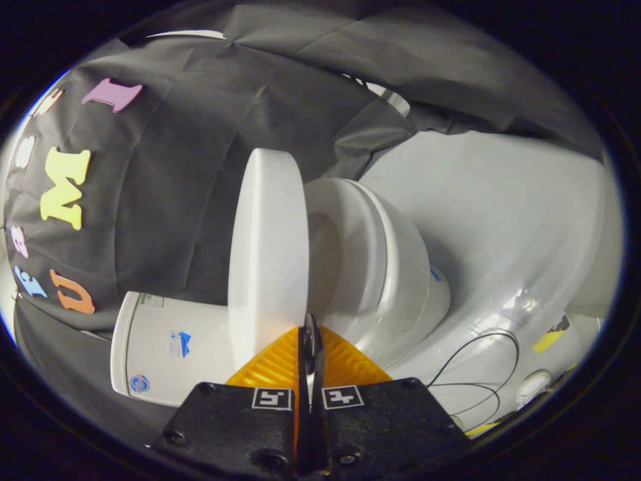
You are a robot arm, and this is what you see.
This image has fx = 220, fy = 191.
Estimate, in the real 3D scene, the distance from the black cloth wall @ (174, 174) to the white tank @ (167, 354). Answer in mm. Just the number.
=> 804
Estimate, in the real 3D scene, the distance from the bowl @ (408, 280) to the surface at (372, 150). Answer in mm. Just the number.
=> 902
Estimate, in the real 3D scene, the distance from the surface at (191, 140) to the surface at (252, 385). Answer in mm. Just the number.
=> 990
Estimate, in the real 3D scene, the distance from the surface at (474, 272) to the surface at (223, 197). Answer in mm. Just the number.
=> 1020
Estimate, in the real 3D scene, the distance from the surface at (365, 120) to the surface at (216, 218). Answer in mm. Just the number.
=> 883
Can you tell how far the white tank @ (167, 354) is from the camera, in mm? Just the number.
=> 324
